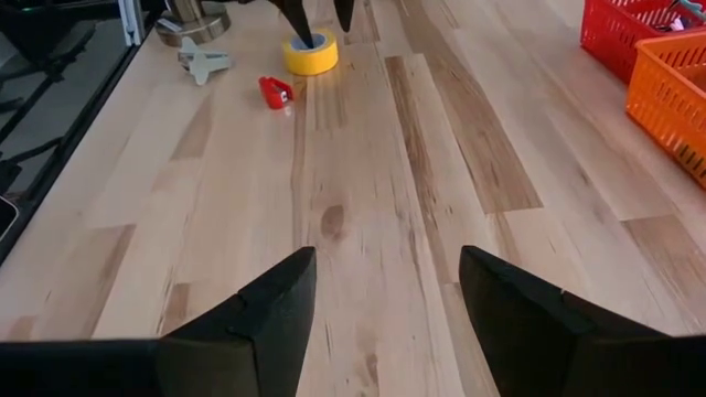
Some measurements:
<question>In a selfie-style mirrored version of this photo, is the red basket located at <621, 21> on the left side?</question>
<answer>yes</answer>
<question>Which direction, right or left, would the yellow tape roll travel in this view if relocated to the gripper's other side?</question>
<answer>right</answer>
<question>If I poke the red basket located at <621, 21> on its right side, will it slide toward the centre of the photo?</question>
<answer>yes</answer>
